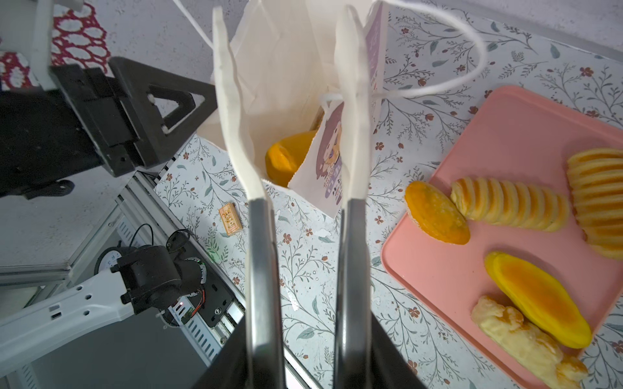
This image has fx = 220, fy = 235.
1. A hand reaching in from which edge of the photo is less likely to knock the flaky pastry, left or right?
left
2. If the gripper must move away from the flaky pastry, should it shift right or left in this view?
left
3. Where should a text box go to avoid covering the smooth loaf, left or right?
left
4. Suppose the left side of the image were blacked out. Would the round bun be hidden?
no
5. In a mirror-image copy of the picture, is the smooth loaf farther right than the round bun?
no
